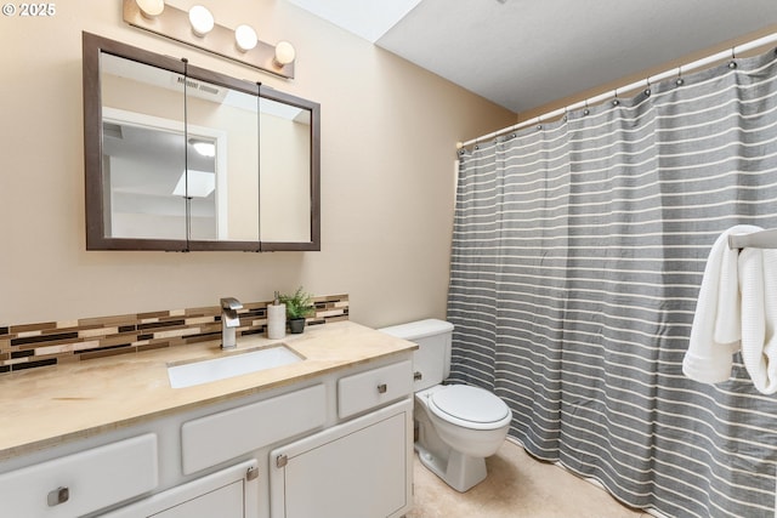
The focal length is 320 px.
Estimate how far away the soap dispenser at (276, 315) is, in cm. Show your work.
Opposite edges: (277, 291), (276, 339)
True size: about 22.2 cm
Size in the image = sqrt((277 - 276)^2 + (339 - 291)^2) = 48 px
Depth = focal length * true size / size in the image = 320 * 22.2 / 48 = 148.0 cm
